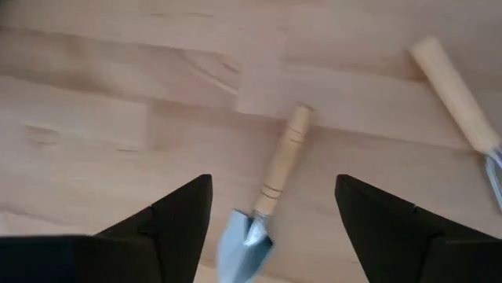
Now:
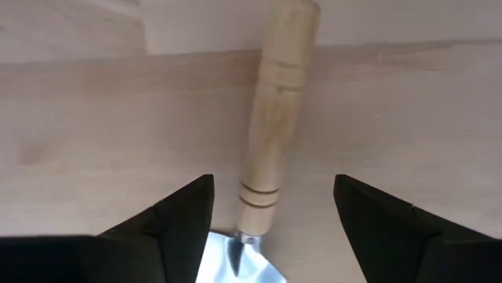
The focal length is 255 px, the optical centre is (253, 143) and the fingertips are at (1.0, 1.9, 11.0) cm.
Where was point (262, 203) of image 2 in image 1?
[271, 195]
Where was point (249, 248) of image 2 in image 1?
[257, 223]
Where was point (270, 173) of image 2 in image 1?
[279, 180]
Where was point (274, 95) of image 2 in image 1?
[288, 142]
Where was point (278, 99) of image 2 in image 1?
[289, 144]
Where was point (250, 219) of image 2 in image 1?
[263, 203]
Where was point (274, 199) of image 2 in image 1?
[278, 195]
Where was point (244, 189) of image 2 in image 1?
[263, 186]
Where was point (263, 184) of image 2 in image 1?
[274, 185]
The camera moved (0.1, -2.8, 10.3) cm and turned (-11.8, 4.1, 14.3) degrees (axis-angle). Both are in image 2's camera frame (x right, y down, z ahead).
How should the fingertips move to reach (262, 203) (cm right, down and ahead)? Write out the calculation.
Match in image 1: (271, 195)
Lens distortion: small
Without the rotation = (271, 195) rotated by (11.8, -4.1, -14.3) degrees = (258, 139)
Disparity in y = 139 - 203 = -64 px
Pixels from centre = 139 - 143 = -4 px
Depth = (focal length * move down - pixels from centre * move ahead) / disparity = (255 * (-2.8) - (-4) * 10.3) / (-64) = (-714 - (-41.2)) / (-64) = -672.8 / (-64) = 10.5 cm
Right of the camera = (x - centre x) * depth / focal length = (262 - 253) * 10.5 / 255 = 0.4 cm
Down from the camera = (y - centre y) * depth / focal length = (203 - 143) * 10.5 / 255 = 2.5 cm
From the fingertips = (right, down, depth) - fingertips = (0.4, 2.5, 10.5) - (1.0, 1.9, 11.0) = (-0.6, 0.6, -0.5) cm
Between the fingers? yes
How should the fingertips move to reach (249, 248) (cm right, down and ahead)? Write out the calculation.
Match in image 1: (257, 223)
Lens distortion: small
Without the rotation = (257, 223) rotated by (11.8, -4.1, -14.3) degrees = (252, 167)
Disparity in y = 167 - 248 = -81 px
Pixels from centre = 167 - 143 = 24 px
Depth = (focal length * move down - pixels from centre * move ahead) / disparity = (255 * (-2.8) - 24 * 10.3) / (-81) = (-714 - 247.2) / (-81) = -961.2 / (-81) = 11.9 cm
Right of the camera = (x - centre x) * depth / focal length = (249 - 253) * 11.9 / 255 = -0.2 cm
Down from the camera = (y - centre y) * depth / focal length = (248 - 143) * 11.9 / 255 = 4.9 cm
From the fingertips = (right, down, depth) - fingertips = (-0.2, 4.9, 11.9) - (1.0, 1.9, 11.0) = (-1.2, 3.0, 0.9) cm
Between the fingers? no
